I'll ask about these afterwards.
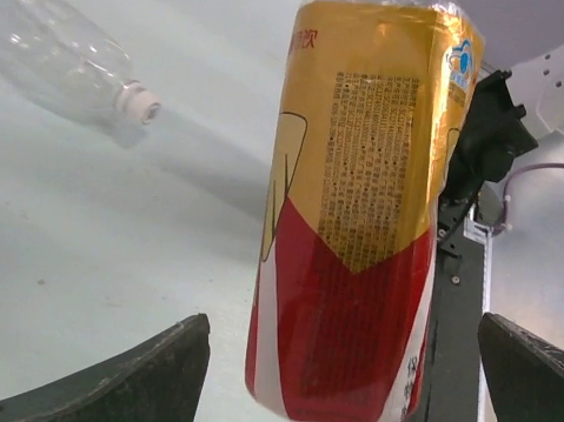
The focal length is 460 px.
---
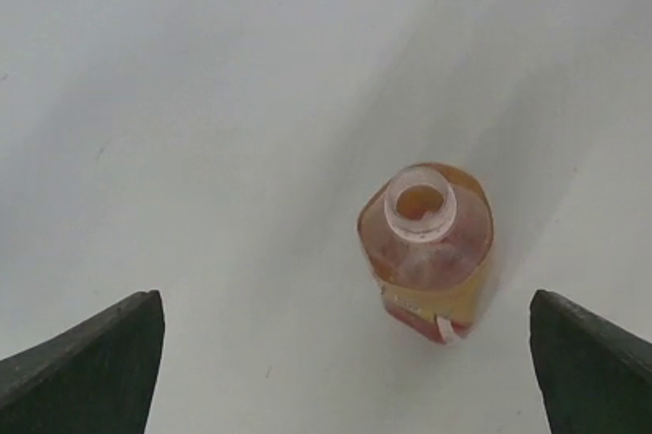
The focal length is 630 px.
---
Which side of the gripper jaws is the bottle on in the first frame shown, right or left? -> left
